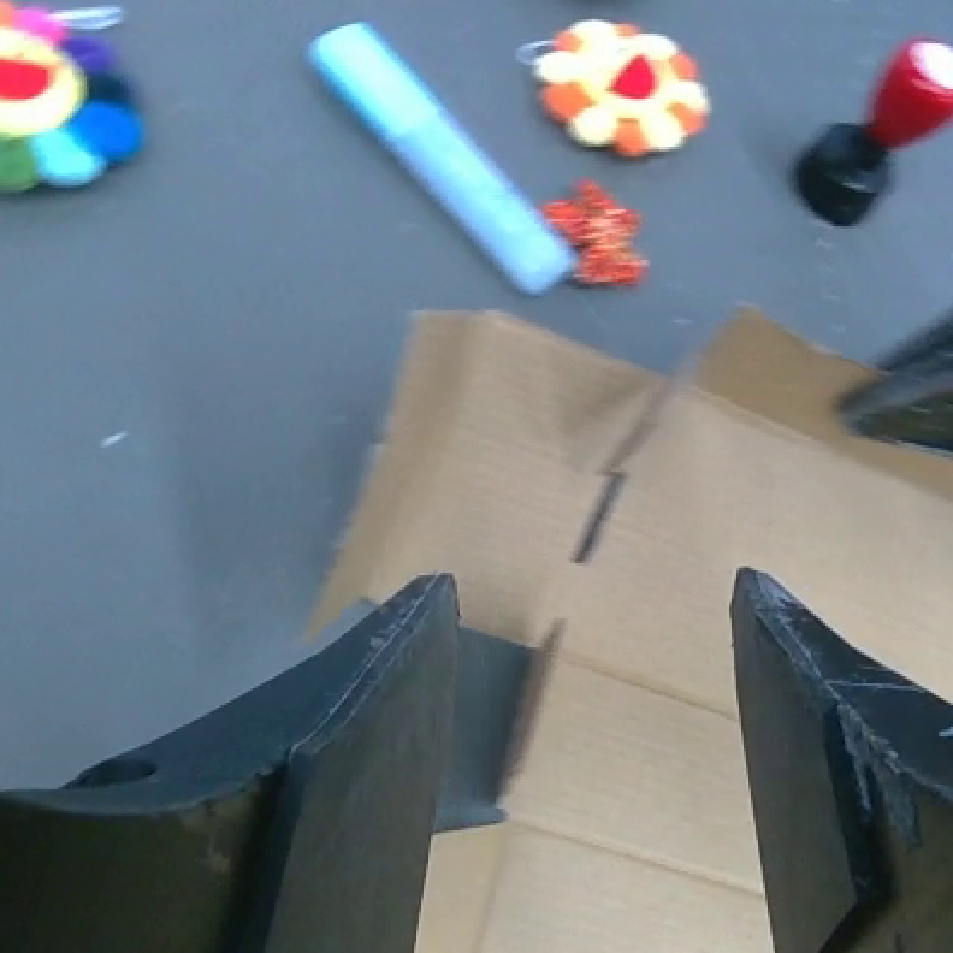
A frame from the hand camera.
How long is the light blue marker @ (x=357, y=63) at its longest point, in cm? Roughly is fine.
12 cm

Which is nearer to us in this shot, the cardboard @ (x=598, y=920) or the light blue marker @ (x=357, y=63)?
the cardboard

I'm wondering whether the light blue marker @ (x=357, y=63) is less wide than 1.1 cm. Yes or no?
no

